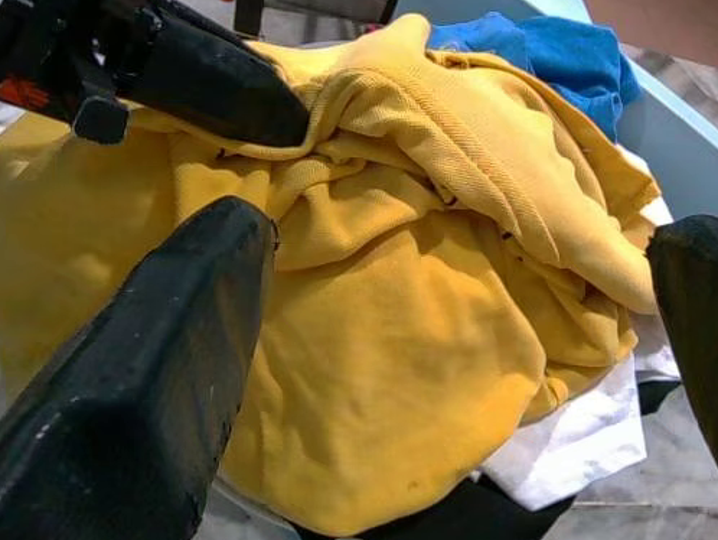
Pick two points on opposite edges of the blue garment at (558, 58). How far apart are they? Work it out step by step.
True size ≈ 12.3 cm
Endpoints: (480, 18), (635, 97)
Size in pixels = √((635 − 480)² + (97 − 18)²) = 174 px
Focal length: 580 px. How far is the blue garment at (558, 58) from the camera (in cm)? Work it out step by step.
Distance = focal length × true size / size in pixels = 580 × 12.3 / 174 = 41.0 cm
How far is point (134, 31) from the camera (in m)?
0.17
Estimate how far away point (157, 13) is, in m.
0.17
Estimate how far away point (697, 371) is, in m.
0.09
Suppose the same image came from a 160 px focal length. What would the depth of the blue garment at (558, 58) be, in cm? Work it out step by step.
Distance = focal length × true size / size in pixels = 160 × 12.3 / 174 = 11.3 cm
